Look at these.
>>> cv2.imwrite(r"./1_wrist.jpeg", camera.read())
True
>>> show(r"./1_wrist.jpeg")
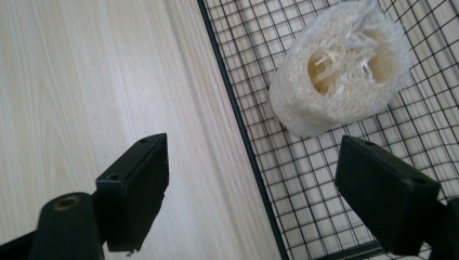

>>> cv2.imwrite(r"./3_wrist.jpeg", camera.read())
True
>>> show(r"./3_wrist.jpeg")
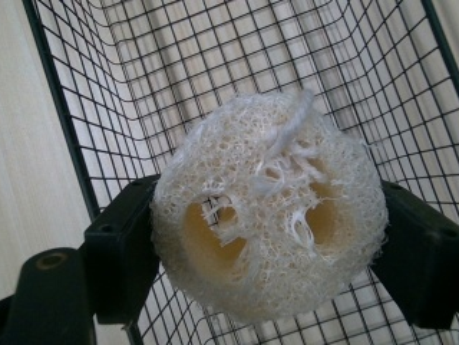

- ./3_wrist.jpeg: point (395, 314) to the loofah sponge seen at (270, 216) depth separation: 11.1 cm
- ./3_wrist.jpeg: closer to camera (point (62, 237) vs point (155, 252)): Point (155, 252)
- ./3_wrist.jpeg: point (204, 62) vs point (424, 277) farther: Point (204, 62)
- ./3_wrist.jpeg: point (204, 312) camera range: 19.6 cm
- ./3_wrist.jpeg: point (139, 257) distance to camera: 7.4 cm
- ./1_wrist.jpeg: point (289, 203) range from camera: 19.3 cm
